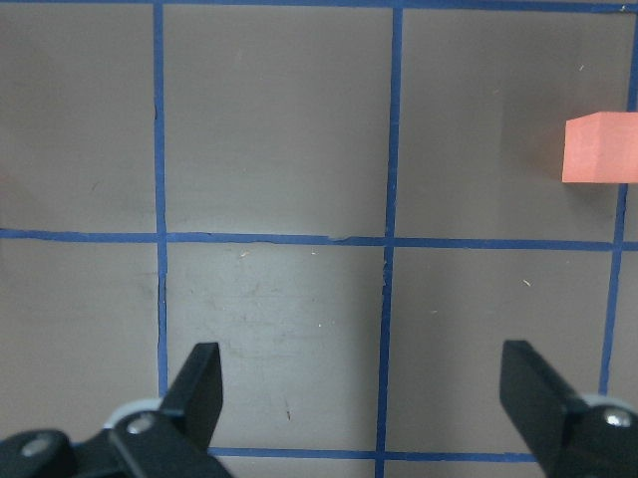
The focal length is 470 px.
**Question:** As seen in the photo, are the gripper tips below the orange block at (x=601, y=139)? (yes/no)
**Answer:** Yes

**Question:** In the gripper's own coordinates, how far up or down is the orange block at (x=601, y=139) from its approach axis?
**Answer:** Up by 7.1 cm

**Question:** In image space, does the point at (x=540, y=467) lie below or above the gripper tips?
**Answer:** Below

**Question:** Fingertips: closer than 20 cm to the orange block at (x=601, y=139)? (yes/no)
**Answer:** No

